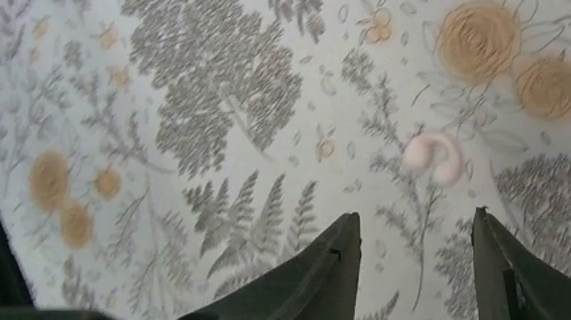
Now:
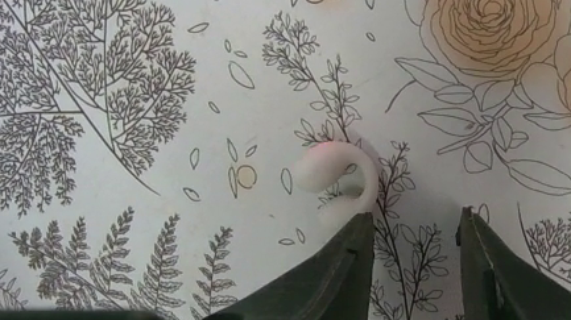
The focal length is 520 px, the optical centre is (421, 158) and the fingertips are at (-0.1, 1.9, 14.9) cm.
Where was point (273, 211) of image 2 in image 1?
[342, 169]
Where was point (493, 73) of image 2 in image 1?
[475, 79]
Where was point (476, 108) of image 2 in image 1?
[465, 100]
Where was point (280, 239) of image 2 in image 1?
[344, 187]
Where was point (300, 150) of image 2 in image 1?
[360, 131]
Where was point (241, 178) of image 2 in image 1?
[324, 150]
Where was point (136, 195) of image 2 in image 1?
[260, 163]
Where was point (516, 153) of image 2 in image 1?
[488, 127]
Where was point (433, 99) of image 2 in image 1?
[440, 96]
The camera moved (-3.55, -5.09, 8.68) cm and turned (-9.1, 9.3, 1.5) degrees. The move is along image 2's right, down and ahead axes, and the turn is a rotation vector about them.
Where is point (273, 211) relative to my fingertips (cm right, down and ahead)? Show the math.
In image 1: (342, 169)
Lens distortion: small
Without the rotation = (342, 169) rotated by (9.1, -9.3, -1.5) degrees = (251, 88)
Shift in y = 88 - 211 = -123 px
Pixels from centre = 88 - 158 = -70 px
Depth = (focal length * move down - pixels from centre * move ahead) / shift = (520 * (-5.09) - (-70) * 8.68) / (-123) = (-2646.8 - (-607.6)) / (-123) = -2039.2 / (-123) = 16.6 cm
Right of the camera = (x - centre x) * depth / focal length = (273 - 421) * 16.6 / 520 = -4.7 cm
Down from the camera = (y - centre y) * depth / focal length = (211 - 158) * 16.6 / 520 = 1.7 cm
From the fingertips = (right, down, depth) - fingertips = (-4.7, 1.7, 16.6) - (-0.1, 1.9, 14.9) = (-4.6, -0.2, 1.7) cm
Would closing now pinch that exact spot? maybe
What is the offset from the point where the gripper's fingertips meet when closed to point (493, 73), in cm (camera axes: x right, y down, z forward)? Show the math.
In image 1: (475, 79)
Lens distortion: small
Without the rotation = (475, 79) rotated by (9.1, -9.3, -1.5) degrees = (387, -8)
Shift in x = 387 - 493 = -106 px
Pixels from centre = 387 - 421 = -34 px
Depth = (focal length * move right - pixels from centre * move ahead) / shift = (520 * (-3.55) - (-34) * 8.68) / (-106) = (-1846 - (-295.12)) / (-106) = -1550.88 / (-106) = 14.6 cm
Right of the camera = (x - centre x) * depth / focal length = (493 - 421) * 14.6 / 520 = 2.0 cm
Down from the camera = (y - centre y) * depth / focal length = (73 - 158) * 14.6 / 520 = -2.4 cm
From the fingertips = (right, down, depth) - fingertips = (2.0, -2.4, 14.6) - (-0.1, 1.9, 14.9) = (2.1, -4.3, -0.3) cm
Would closing now pinch that exact spot? no
